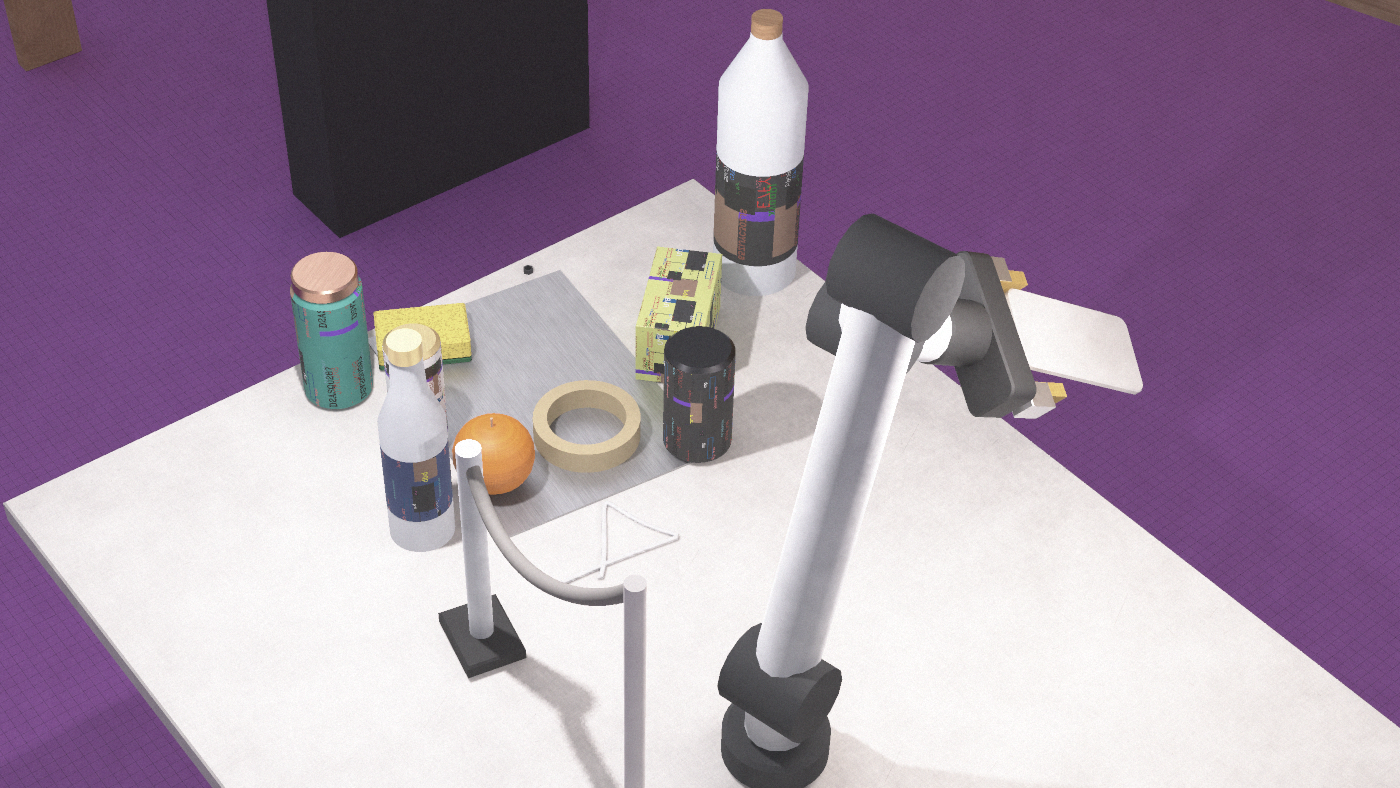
The surface at 570,105 farther than the surface at 1008,409 by?
Answer:
Estimated 6.6 ft.
distance from camera to the bottle @ 414,451?
Answer:
Looks like 6.0 ft.
Along the viewing direction, how far away is the jar @ 331,330?
Answer:
Its depth is about 6.4 ft.
What is the direct line distance between the bottle @ 414,451 and the jar @ 331,330?
Answer:
It comes to 0.7 ft.
What's the distance from my viewpoint to the surface at 649,322?
Answer:
The depth is 6.7 ft.
